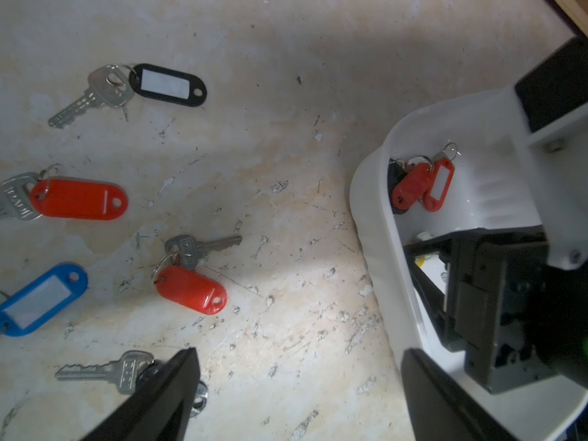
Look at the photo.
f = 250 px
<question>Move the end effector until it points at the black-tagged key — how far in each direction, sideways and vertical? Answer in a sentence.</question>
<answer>Before approaching the black-tagged key, the arm must first move 104 mm left and 90 mm up.</answer>
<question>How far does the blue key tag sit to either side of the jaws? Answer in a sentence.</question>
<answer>Centering the tool tip on the blue key tag calls for a sideways translation of 163 mm left.</answer>
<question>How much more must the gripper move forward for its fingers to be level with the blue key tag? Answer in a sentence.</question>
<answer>Measured along the approach axis, the fingertips are short of the blue key tag by 48 mm.</answer>
